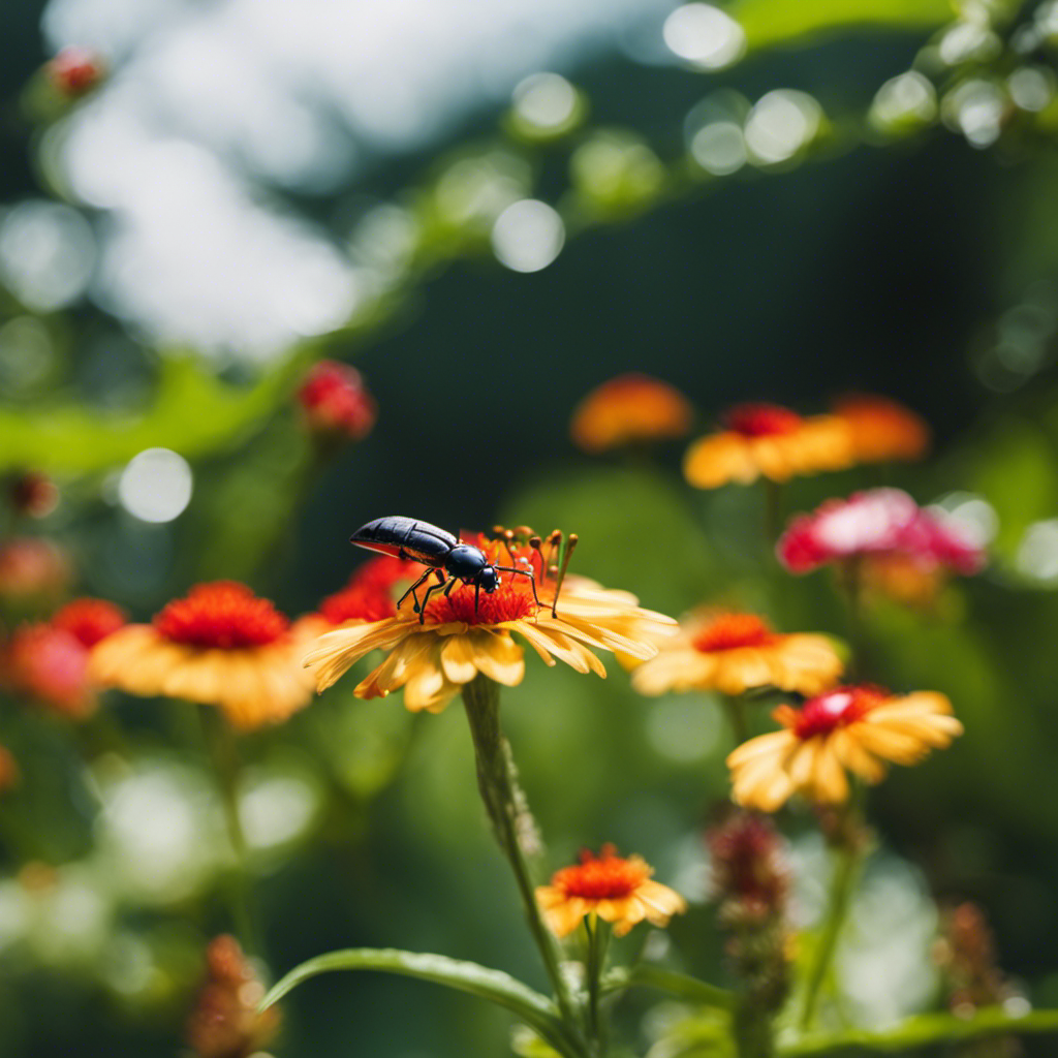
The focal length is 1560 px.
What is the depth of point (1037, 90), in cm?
22.1
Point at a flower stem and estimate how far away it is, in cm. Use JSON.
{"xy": [510, 821], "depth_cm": 17.1}
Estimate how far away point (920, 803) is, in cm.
31.6
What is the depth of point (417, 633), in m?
0.175
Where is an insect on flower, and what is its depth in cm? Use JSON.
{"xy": [436, 557], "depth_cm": 18.3}
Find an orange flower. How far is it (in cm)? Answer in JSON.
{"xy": [489, 632], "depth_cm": 17.4}
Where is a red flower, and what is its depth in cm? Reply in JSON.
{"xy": [875, 533], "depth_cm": 23.2}
